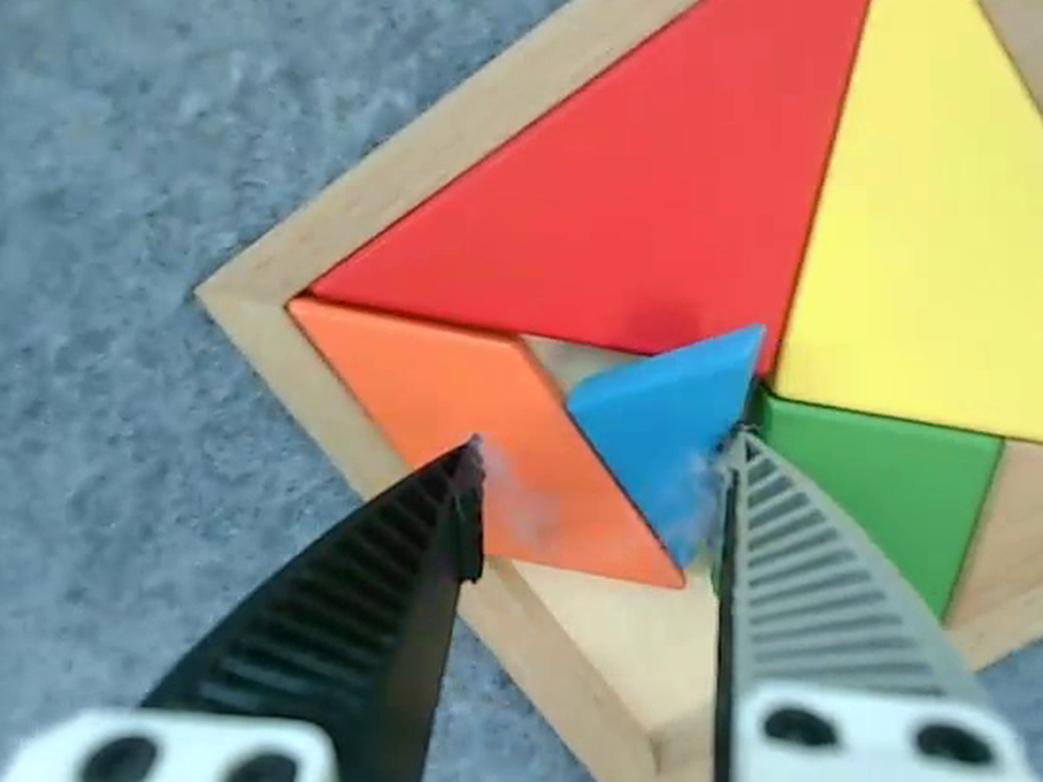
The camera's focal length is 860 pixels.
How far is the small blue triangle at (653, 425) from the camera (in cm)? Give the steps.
True size ~ 2.3 cm
Endpoints: (566, 398), (719, 446)
Size in pixels = sqrt((719 - 566)**2 + (446 - 398)**2) = 160 px
Distance = focal length * true size / size in pixels = 860 * 2.3 / 160 = 12.4 cm
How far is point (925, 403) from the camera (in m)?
0.121
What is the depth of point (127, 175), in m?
0.129
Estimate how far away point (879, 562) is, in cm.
9.6
